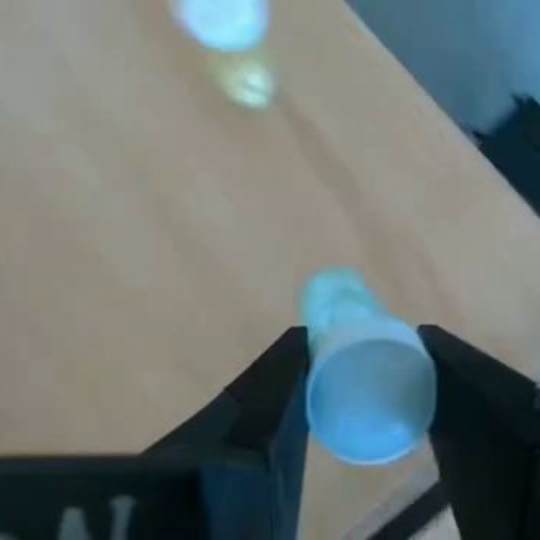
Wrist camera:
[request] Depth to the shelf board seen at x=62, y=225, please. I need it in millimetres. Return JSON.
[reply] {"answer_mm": 209}
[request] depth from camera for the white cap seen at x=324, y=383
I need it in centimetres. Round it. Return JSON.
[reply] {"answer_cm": 8}
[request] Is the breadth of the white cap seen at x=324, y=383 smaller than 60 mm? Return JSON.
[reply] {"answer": true}
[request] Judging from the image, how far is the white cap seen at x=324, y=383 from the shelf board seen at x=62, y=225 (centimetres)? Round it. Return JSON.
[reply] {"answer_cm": 17}
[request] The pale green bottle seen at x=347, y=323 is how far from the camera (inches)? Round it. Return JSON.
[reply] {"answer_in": 4}
